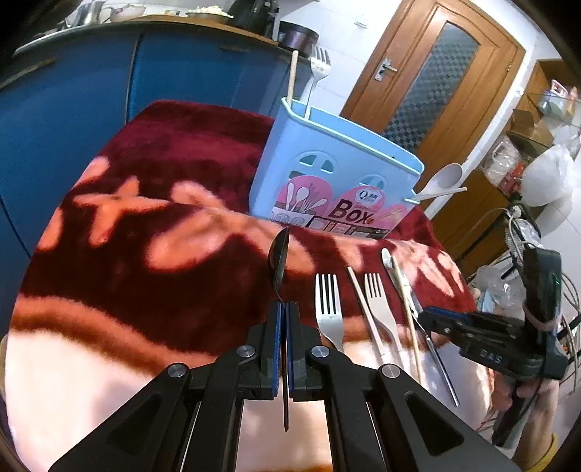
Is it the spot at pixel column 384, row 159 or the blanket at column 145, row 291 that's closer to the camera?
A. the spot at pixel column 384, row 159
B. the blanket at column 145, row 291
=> B.
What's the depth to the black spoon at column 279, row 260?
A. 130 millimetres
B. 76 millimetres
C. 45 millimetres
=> A.
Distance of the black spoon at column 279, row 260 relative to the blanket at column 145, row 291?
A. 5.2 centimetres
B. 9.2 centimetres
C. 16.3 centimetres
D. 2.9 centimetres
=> B.
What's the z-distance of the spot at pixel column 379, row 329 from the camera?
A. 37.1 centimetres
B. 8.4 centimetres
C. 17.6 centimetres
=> C.
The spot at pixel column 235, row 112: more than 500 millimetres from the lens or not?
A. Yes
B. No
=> B.
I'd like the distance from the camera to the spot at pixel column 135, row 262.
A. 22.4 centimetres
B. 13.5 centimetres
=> B.
